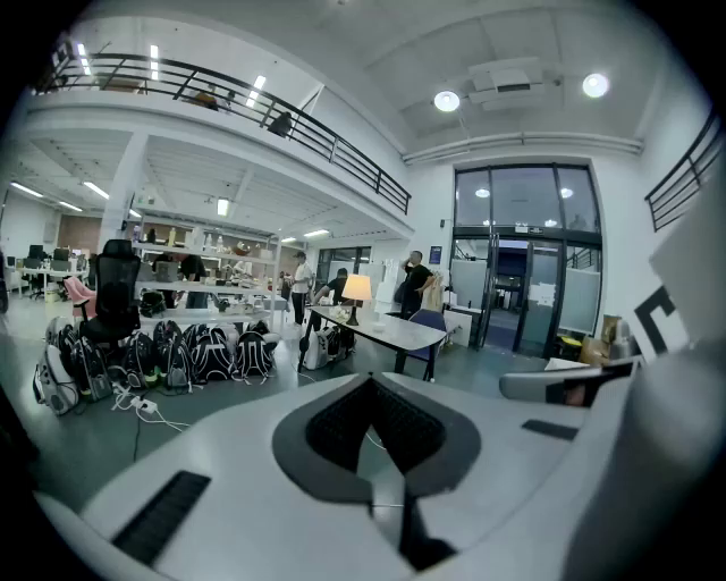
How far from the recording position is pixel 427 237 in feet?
13.708

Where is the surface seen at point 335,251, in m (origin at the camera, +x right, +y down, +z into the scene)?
(-1.163, -1.453, 6.257)

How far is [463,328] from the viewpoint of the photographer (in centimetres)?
311.9

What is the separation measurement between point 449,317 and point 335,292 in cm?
232.0

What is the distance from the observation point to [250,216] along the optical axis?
165.73 inches

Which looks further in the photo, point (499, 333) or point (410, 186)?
point (410, 186)

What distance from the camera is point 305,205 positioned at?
12.092ft

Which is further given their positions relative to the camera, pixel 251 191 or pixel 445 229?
pixel 445 229

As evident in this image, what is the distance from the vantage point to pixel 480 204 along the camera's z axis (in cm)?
352.8

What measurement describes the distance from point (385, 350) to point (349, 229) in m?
3.959

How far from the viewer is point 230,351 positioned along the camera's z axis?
4.560 feet

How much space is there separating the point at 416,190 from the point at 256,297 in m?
4.873

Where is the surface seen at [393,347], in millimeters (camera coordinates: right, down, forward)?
(156, 338, 969)

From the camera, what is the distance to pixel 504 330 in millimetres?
3069

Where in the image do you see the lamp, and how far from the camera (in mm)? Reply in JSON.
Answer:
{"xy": [355, 291], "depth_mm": 1143}

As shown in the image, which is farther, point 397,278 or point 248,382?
point 397,278

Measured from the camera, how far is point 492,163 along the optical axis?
312.8 cm

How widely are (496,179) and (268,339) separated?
5.659m
